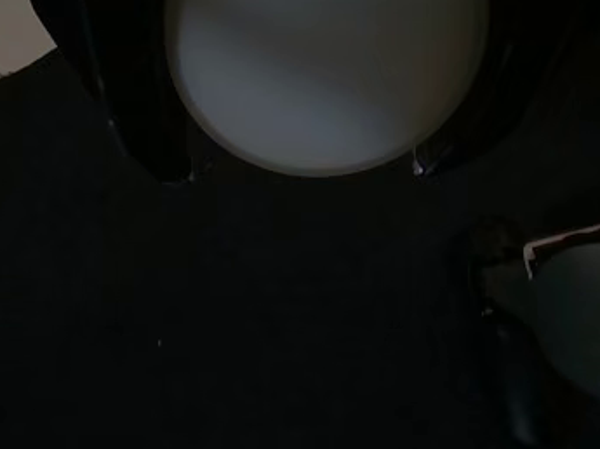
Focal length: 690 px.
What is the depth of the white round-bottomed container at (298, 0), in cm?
7.6
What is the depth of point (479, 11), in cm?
7.6
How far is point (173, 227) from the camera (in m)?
0.612
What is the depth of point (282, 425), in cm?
55.3
